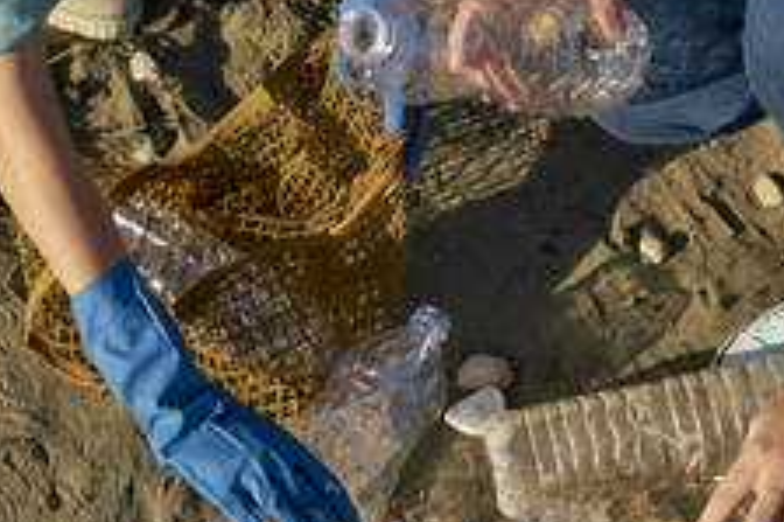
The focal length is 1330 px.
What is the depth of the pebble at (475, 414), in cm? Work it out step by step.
Opposite edges: (454, 431), (500, 389)
Physical size ≈ 12.0 cm
Apparent size = √((500 − 454)² + (431 − 389)²) = 62 px
Depth = focal length × physical size ÷ apparent size = 1330 × 12.0 ÷ 62 = 257.4 cm
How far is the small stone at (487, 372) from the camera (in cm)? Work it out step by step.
Opposite edges: (454, 374), (513, 370)
Physical size ≈ 11.6 cm
Apparent size = √((513 − 454)² + (374 − 370)²) = 59 px
Depth = focal length × physical size ÷ apparent size = 1330 × 11.6 ÷ 59 = 261.5 cm
